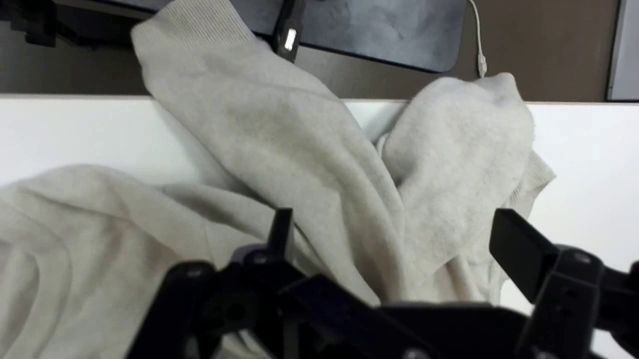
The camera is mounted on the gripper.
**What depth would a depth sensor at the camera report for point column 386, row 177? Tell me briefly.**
The distance from the camera to point column 386, row 177 is 11.2 in.

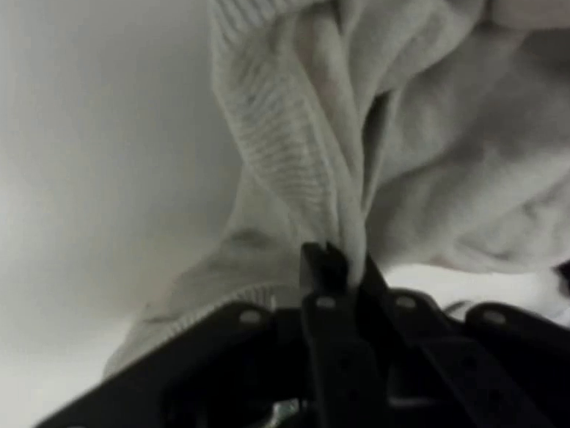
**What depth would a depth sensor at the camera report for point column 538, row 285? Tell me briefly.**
The distance from the camera to point column 538, row 285 is 17.8 in.

